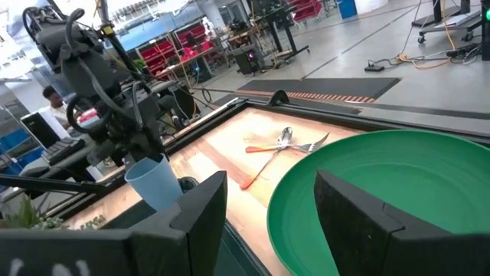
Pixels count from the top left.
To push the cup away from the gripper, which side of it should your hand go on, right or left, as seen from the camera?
Right.
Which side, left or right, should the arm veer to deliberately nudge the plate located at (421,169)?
Right.
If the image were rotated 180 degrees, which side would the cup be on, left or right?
Right.
